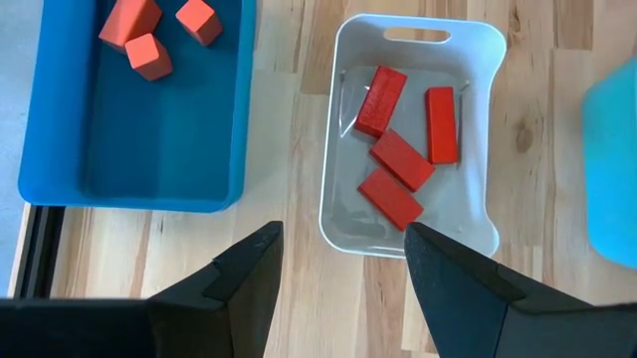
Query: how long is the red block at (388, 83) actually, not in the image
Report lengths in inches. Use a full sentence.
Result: The object referred to as the red block at (388, 83) is roughly 2.5 inches long.
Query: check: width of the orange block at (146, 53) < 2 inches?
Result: yes
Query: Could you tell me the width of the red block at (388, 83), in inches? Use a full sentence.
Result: The red block at (388, 83) measures 1.1 inches across.
